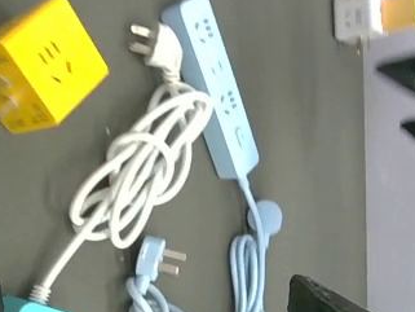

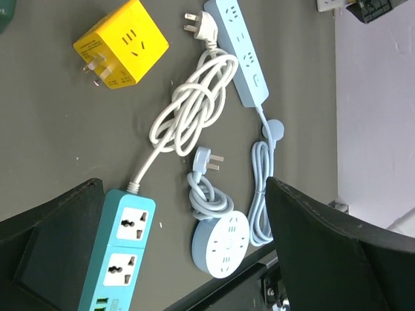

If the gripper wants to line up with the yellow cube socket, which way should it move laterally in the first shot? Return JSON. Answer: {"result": "left"}
